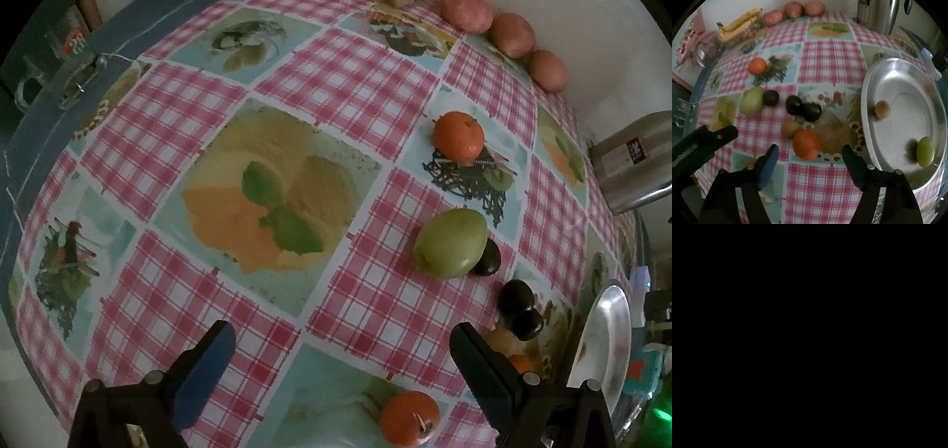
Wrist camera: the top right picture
The true width of the orange near 807,145 is 32 mm.
The distance of the orange near 807,145 from the green mango near 751,101 is about 105 mm.
The depth of the green mango near 751,101 is 141 mm.
